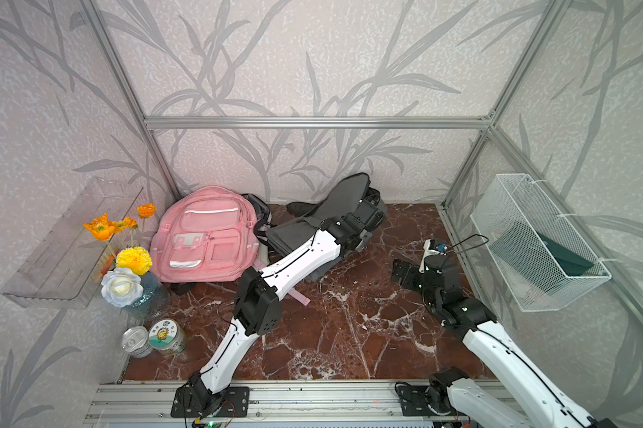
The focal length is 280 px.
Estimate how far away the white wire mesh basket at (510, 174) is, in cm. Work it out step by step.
True size ≈ 9.4 cm
Edge pixels: (494, 174), (527, 173)
Apparent size = √((527 − 494)² + (174 − 173)²) = 33 px
Depth = focal length × true size / apparent size = 280 × 9.4 / 33 = 79.8 cm
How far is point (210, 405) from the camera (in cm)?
64.4
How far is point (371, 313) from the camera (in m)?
0.920
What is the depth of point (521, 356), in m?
0.476
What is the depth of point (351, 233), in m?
0.616
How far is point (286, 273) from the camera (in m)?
0.560
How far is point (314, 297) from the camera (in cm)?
95.2
